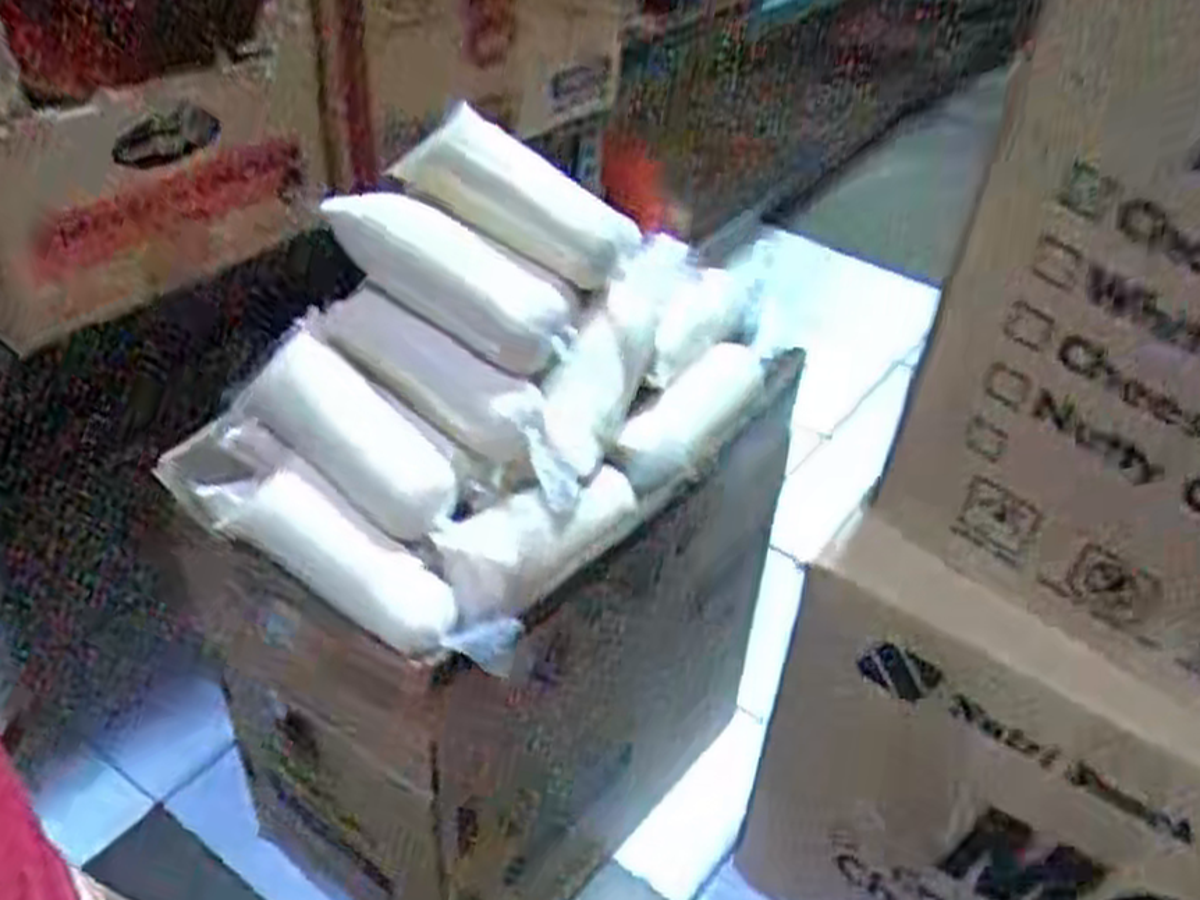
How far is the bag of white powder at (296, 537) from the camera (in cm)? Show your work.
Endpoints: (186, 438), (441, 650)
Physical size: about 17.9 cm
Apparent size = sqrt((441 - 186)^2 + (650 - 438)^2) = 332 px
Focal length: about 1110 px
Depth = focal length * physical size / apparent size = 1110 * 17.9 / 332 = 59.8 cm
